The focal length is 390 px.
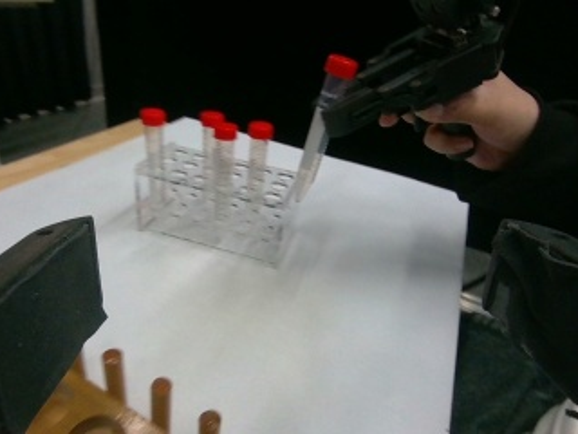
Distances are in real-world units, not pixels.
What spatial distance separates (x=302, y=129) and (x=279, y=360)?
3.030 ft

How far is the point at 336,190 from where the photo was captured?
0.552 meters

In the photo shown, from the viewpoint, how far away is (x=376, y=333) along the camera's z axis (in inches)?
13.09

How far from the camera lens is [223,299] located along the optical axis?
1.113 ft

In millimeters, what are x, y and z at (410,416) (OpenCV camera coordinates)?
(82, 135, 271)

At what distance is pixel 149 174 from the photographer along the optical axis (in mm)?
369

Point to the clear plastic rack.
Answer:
(221, 212)

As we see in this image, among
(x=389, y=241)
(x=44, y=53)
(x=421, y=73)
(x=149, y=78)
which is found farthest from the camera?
(x=44, y=53)

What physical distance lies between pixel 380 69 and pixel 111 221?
1.010ft

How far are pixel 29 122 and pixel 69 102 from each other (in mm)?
320

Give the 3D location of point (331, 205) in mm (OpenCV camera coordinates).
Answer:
(53, -15, 516)

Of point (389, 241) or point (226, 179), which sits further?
point (389, 241)

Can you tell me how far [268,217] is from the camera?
14.36 inches

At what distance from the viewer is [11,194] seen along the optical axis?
0.428 m

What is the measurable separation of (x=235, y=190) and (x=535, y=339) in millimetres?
307

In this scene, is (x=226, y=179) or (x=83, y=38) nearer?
(x=226, y=179)

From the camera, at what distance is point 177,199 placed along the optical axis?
0.383 meters

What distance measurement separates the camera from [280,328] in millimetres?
321
